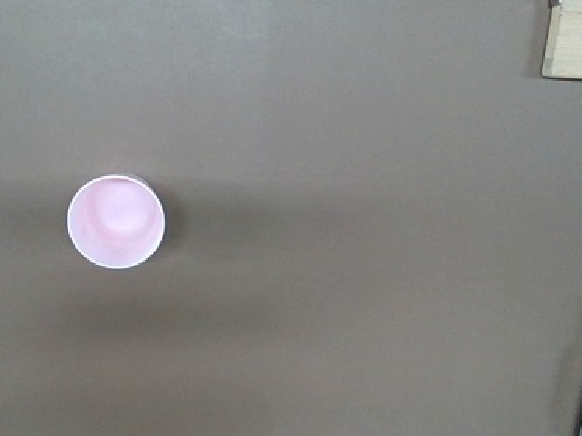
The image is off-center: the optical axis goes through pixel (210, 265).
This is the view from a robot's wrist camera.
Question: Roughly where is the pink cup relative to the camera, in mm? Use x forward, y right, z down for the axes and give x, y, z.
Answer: (549, -87, -48)

